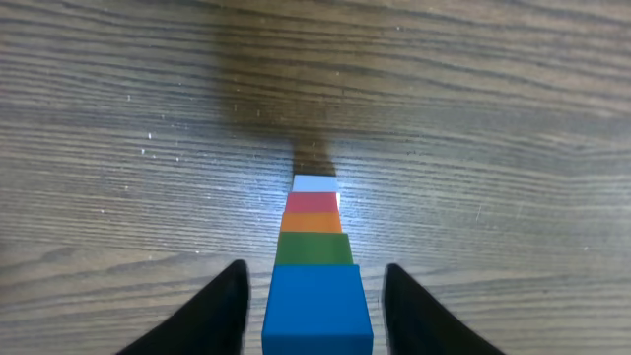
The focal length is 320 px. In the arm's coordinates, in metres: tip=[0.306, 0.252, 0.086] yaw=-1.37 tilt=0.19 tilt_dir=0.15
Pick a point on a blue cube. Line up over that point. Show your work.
Blue cube: pixel (315, 308)
Where the gripper would land: (315, 205)
Offset right in the image ≈ 0.000 m
Offset up in the image ≈ 0.007 m, after correcting for the viewing angle (in raw pixels, the point is below the landing spot)
Image right, in the arm's axes = (cos(yaw), sin(yaw)) = (cos(-1.37), sin(-1.37)) = (0.199, -0.980)
Image up, in the arm's axes = (-sin(yaw), cos(yaw)) = (0.980, 0.199)
Move = offset right · image right + offset up · image up = 0.000 · (0.199, -0.980) + 0.007 · (0.980, 0.199) = (0.007, 0.001) m
New position = tip + move = (0.306, 0.252) + (0.007, 0.001) = (0.313, 0.253) m
Distance to move = √(0.007² + 0.001²) = 0.007 m
Lined up before the move (within 0.02 m)? 0.007 < 0.02, so yes
